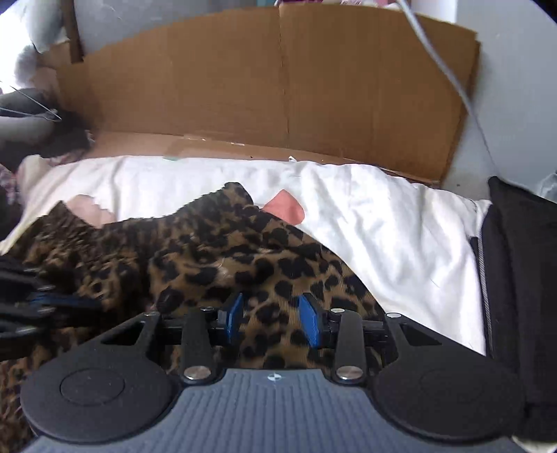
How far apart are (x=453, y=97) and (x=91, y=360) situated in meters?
0.357

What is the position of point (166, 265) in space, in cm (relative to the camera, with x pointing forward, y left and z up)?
(20.5, 9.1, -2.5)

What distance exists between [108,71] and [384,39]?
0.541 meters

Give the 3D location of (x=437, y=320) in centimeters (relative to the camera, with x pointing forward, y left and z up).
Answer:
(17.4, -13.2, -6.9)

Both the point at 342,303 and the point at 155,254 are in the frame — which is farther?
the point at 155,254

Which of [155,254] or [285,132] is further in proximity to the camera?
[285,132]

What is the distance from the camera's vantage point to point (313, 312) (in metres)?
0.106

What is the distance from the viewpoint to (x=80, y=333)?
6.19 inches

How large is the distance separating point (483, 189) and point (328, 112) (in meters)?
0.246

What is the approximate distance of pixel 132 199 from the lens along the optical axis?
29.7cm

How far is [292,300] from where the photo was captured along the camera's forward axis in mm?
198

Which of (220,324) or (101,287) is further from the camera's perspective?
(101,287)

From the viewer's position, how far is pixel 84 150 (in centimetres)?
46.6

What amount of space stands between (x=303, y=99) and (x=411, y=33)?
170mm

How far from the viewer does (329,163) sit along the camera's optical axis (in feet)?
1.132

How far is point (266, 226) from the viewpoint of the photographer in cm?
22.4

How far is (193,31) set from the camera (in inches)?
11.34

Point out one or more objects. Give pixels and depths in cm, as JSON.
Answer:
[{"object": "sheet", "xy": [383, 216], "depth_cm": 24.1}, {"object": "flattened cardboard box", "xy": [279, 87], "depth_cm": 31.1}, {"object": "pink cloth", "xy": [285, 207], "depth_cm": 27.0}]
